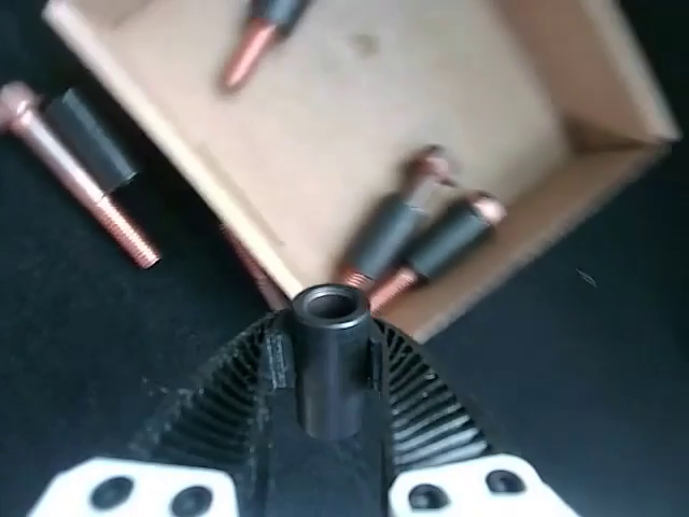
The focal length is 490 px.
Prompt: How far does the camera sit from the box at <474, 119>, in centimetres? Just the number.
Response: 22.1

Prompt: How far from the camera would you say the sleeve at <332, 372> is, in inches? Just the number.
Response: 4.7

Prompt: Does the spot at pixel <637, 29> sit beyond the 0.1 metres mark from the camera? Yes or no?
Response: yes

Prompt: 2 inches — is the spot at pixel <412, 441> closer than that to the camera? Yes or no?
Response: no

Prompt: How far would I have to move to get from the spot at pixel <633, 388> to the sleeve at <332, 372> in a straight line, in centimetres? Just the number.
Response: 23.7

